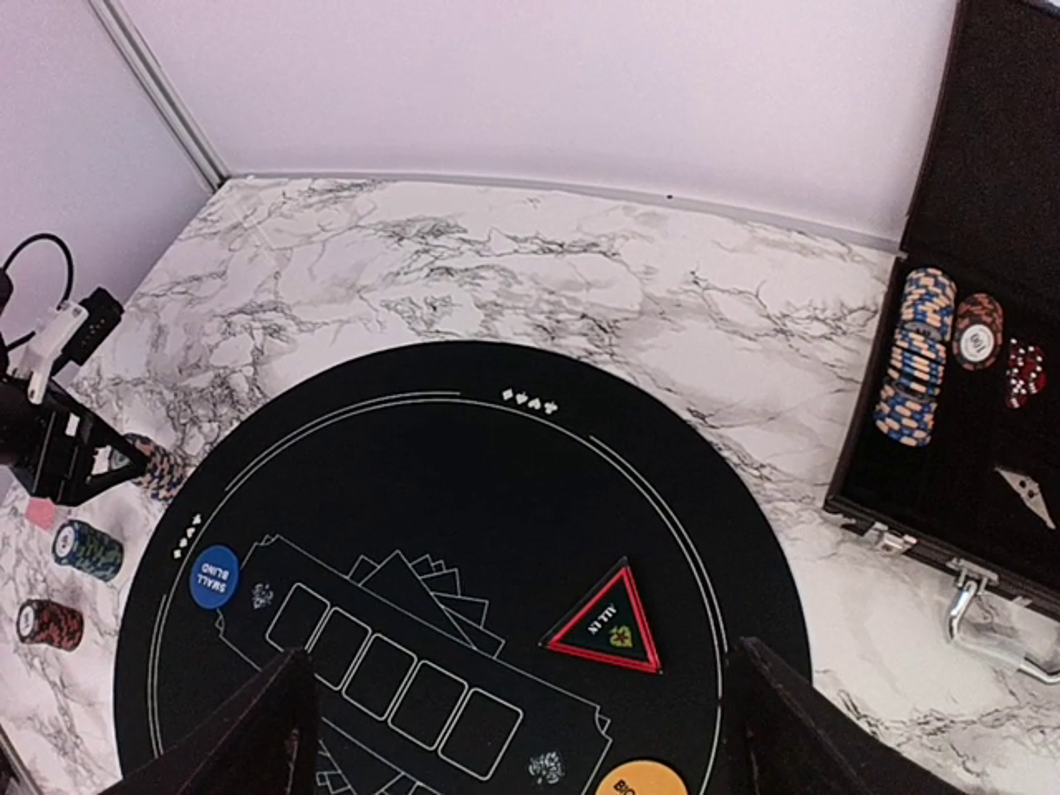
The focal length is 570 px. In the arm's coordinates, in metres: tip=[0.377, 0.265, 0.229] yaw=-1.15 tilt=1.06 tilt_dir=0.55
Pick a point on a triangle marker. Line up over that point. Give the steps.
Triangle marker: pixel (605, 630)
Where the gripper would land: (611, 712)
Gap right in the picture ≈ -0.001 m
Gap up in the picture ≈ 0.047 m
Picture right, in the arm's axes = (cos(yaw), sin(yaw)) = (cos(-1.15), sin(-1.15)) = (0.408, -0.913)
Picture up, in the arm's axes = (-sin(yaw), cos(yaw)) = (0.913, 0.408)
Move = gap right · picture right + gap up · picture up = -0.001 · (0.408, -0.913) + 0.047 · (0.913, 0.408) = (0.043, 0.020) m
New position = tip + move = (0.377, 0.265) + (0.043, 0.020) = (0.420, 0.285) m
Distance to move = √(0.043² + 0.020²) = 0.047 m
Lined up already (within 0.02 m)? 0.047 ≥ 0.02, so no
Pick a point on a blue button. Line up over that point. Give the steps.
Blue button: pixel (216, 572)
Where the gripper would land: (611, 712)
Gap right in the picture ≈ -0.275 m
Gap up in the picture ≈ 0.088 m
Picture right, in the arm's axes = (cos(yaw), sin(yaw)) = (cos(-1.15), sin(-1.15)) = (0.408, -0.913)
Picture up, in the arm's axes = (-sin(yaw), cos(yaw)) = (0.913, 0.408)
Move = gap right · picture right + gap up · picture up = -0.275 · (0.408, -0.913) + 0.088 · (0.913, 0.408) = (-0.032, 0.287) m
New position = tip + move = (0.377, 0.265) + (-0.032, 0.287) = (0.345, 0.552) m
Distance to move = √((-0.032)² + 0.287²) = 0.289 m
Lined up already (within 0.02 m)? 0.289 ≥ 0.02, so no
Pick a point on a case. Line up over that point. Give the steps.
Case: pixel (936, 504)
Where the gripper would land: (611, 712)
Gap right in the picture ≈ 0.199 m
Gap up in the picture ≈ 0.082 m
Picture right, in the arm's axes = (cos(yaw), sin(yaw)) = (cos(-1.15), sin(-1.15)) = (0.408, -0.913)
Picture up, in the arm's axes = (-sin(yaw), cos(yaw)) = (0.913, 0.408)
Move = gap right · picture right + gap up · picture up = 0.199 · (0.408, -0.913) + 0.082 · (0.913, 0.408) = (0.156, -0.148) m
New position = tip + move = (0.377, 0.265) + (0.156, -0.148) = (0.533, 0.117) m
Distance to move = √(0.156² + (-0.148)²) = 0.215 m
Lined up already (within 0.02 m)? 0.215 ≥ 0.02, so no
